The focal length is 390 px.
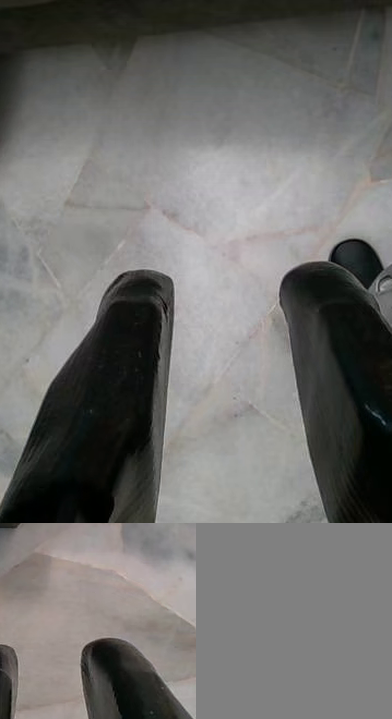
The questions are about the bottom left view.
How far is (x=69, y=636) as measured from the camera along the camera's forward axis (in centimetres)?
66.4

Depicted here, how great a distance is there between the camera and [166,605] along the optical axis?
28.03 inches

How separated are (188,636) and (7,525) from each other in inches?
14.30

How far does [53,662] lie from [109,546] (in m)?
0.223

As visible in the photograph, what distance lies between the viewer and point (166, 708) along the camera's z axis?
7.1 centimetres

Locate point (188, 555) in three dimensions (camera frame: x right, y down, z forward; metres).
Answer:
(0.155, -0.115, 0.734)

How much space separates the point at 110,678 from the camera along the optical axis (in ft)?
0.267

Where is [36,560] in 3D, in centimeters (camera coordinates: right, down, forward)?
(-10.6, -10.4, 66.6)

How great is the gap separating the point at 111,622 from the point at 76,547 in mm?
143

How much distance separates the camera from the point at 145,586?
0.707m

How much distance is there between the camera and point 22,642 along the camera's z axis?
25.40 inches

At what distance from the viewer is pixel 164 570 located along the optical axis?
71.9cm

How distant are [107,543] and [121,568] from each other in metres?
0.051

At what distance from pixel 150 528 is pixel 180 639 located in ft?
0.656

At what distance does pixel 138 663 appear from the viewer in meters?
0.086

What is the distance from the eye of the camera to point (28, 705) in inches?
25.03

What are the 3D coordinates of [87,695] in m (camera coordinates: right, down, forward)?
(-0.003, 0.019, 0.103)
